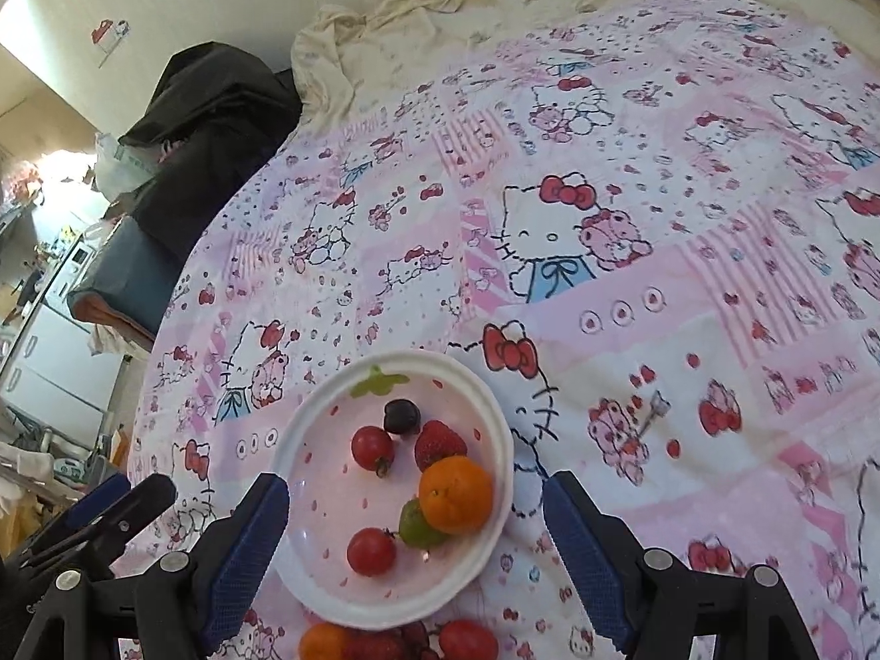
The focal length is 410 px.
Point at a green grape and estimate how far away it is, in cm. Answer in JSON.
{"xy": [415, 526], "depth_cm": 23.7}
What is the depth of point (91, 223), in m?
2.18
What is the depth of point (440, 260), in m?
0.35
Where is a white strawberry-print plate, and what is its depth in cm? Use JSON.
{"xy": [492, 421], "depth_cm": 24.9}
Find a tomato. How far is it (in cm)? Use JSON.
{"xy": [468, 645], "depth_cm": 18.4}
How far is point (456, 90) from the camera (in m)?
0.52
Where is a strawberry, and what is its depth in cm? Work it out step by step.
Location: (439, 442)
Endpoints: (414, 450), (458, 434)
Apparent size = √((458 − 414)² + (450 − 434)²) = 47 px
True size ≈ 2.9 cm
Depth = focal length × true size ÷ apparent size = 410 × 2.9 ÷ 47 = 25.3 cm
